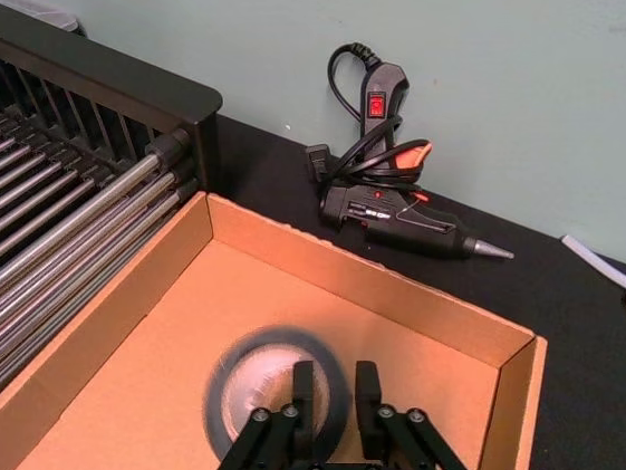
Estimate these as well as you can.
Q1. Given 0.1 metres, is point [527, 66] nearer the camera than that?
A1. no

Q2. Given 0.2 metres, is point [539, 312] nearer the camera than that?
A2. no

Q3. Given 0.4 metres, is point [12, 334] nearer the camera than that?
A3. yes

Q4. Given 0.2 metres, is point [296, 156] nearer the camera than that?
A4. no

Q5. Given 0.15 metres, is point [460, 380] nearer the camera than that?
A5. no

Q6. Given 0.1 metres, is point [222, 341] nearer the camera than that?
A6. no

